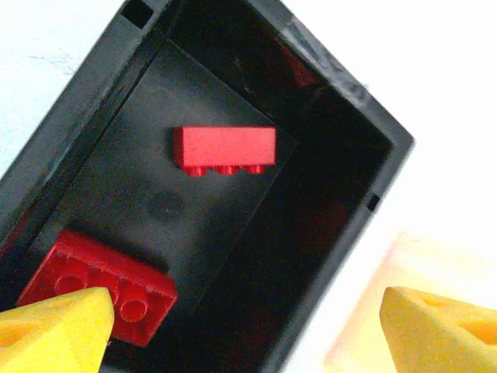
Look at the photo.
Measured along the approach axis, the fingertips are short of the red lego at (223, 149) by 75 mm.
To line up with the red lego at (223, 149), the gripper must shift left.
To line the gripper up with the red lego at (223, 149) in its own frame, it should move 11 mm to the left and 23 mm up.
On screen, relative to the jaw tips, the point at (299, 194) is higher.
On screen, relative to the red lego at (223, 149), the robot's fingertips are lower.
